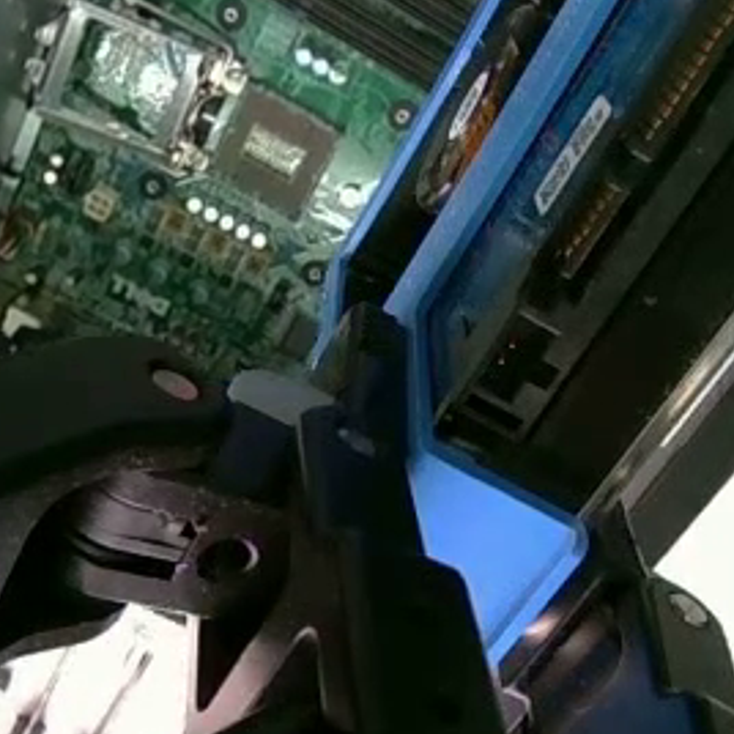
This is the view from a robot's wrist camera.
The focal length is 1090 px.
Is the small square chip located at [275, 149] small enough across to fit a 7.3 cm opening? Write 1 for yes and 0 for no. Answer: 1
